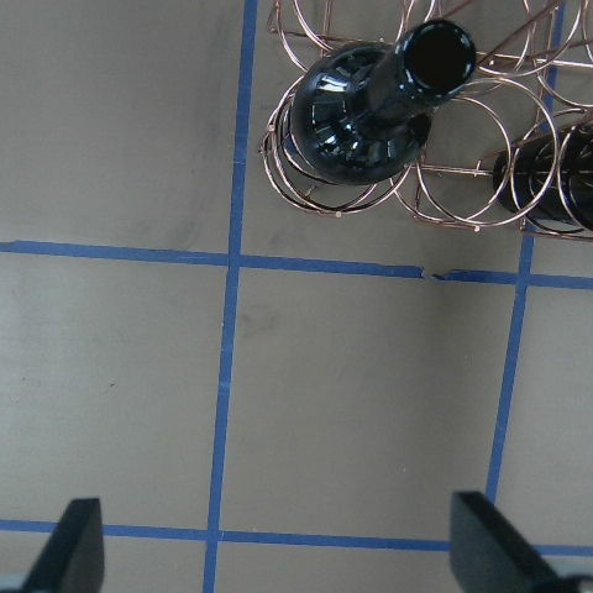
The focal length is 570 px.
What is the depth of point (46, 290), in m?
0.46
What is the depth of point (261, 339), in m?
0.47
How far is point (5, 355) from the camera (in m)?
0.47
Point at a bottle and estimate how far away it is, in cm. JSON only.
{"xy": [366, 99], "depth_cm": 24.7}
